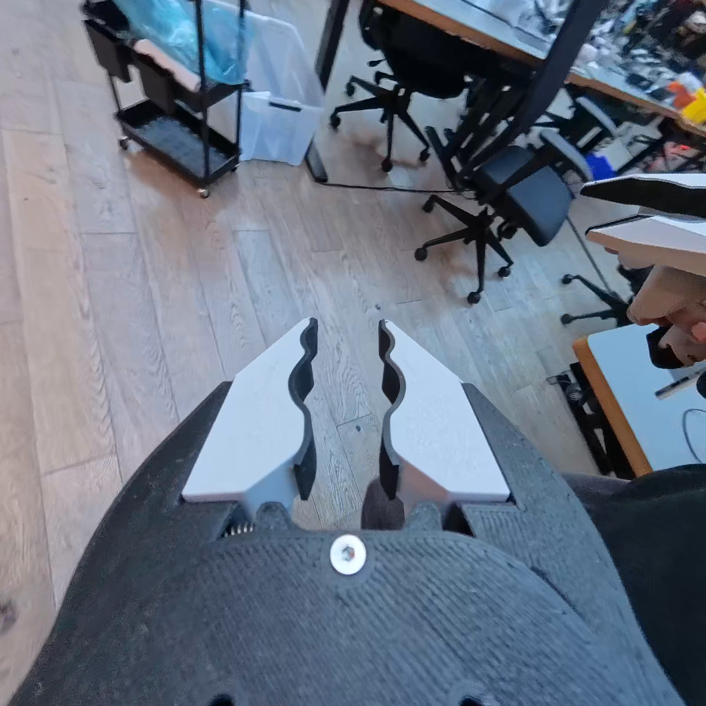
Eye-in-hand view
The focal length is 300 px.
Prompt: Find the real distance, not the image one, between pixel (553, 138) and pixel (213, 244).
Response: ~132.4 centimeters

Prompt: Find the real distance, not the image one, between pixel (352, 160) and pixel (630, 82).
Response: ~159.8 centimeters

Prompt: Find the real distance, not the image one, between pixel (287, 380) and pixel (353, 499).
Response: ~112.0 centimeters

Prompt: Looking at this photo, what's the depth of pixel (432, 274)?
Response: ~165.3 centimeters

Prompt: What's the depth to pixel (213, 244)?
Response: ~121.5 centimeters

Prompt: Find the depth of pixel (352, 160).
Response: ~171.8 centimeters

